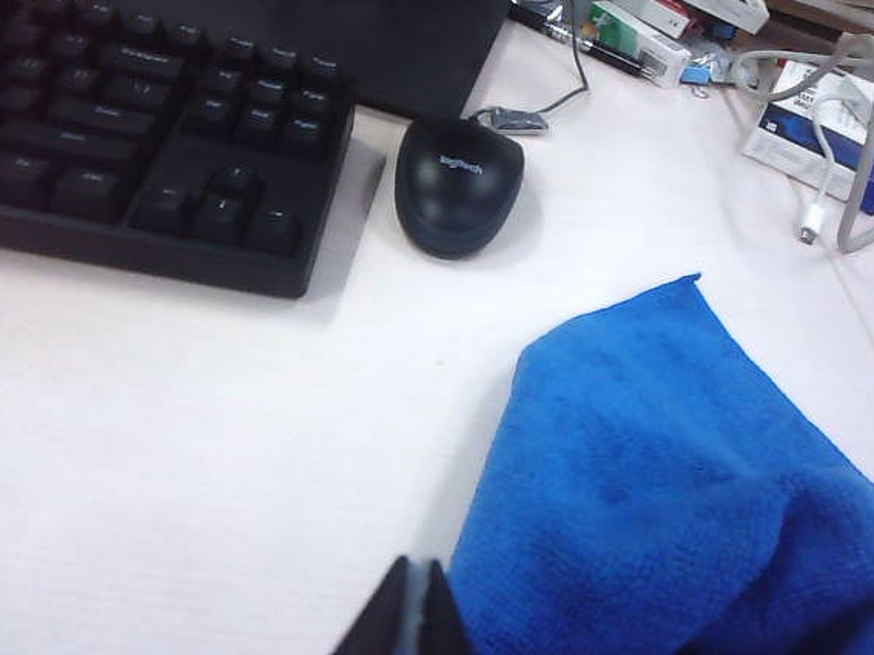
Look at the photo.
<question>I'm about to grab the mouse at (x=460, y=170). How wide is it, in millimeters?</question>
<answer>59 mm.</answer>
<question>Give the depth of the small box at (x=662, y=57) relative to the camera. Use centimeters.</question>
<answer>54.0 cm.</answer>
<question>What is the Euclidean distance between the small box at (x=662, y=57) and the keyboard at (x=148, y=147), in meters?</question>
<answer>0.393 m.</answer>
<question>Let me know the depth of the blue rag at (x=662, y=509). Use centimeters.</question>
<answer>18.5 cm.</answer>
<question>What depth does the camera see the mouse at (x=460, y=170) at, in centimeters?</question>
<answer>32.0 cm.</answer>
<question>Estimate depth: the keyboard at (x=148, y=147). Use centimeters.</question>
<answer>28.1 cm.</answer>
